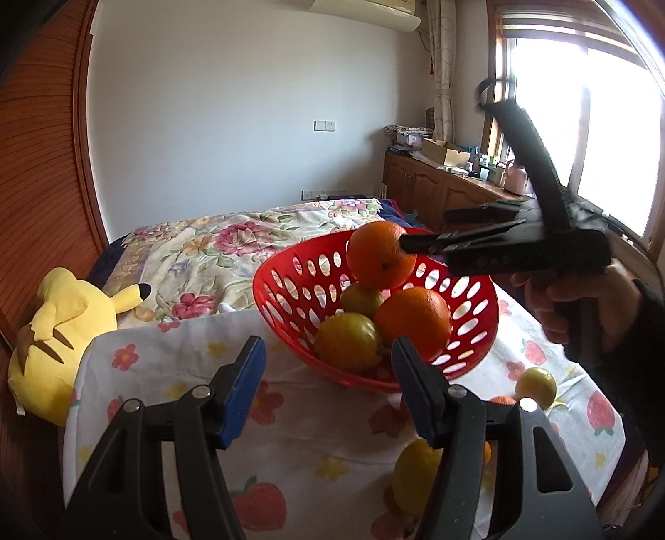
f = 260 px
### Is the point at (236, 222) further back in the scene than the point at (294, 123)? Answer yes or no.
No.

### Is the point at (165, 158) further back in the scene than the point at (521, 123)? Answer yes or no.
Yes.

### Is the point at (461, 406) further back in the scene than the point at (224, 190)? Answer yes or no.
No.

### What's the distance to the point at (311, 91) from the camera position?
1.54 m.

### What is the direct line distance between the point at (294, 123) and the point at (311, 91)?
0.29 m.

